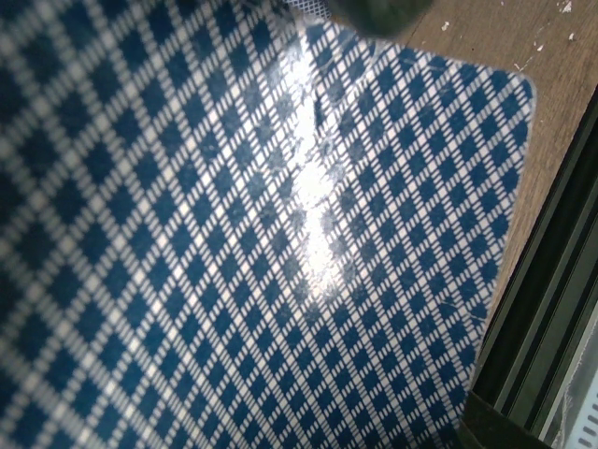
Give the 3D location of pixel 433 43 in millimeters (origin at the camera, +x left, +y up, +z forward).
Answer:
(-102, 144, 284)

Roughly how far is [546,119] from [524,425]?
10.50 inches

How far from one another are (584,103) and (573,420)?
28.6cm

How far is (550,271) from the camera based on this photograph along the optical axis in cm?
32.2

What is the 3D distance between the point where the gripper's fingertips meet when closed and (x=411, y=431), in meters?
0.050

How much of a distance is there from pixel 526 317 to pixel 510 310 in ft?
0.047

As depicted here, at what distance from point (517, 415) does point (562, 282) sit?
123 mm

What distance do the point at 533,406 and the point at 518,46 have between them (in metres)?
0.311

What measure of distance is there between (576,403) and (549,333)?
72 millimetres

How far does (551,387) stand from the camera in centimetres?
32.0

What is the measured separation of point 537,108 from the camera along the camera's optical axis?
313 mm

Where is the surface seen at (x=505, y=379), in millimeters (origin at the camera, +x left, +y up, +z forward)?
(-172, -129, 309)

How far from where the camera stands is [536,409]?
317 millimetres

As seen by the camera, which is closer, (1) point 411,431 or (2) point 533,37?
(1) point 411,431

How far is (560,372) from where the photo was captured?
1.056 ft

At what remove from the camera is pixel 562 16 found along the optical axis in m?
0.320

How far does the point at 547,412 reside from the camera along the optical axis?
318mm

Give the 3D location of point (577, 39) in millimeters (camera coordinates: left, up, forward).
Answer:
(-247, 169, 325)

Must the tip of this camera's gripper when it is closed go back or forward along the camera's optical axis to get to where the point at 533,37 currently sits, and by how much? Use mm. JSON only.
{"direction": "forward", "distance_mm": 216}

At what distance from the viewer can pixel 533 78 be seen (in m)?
0.312

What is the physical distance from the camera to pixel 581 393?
328mm
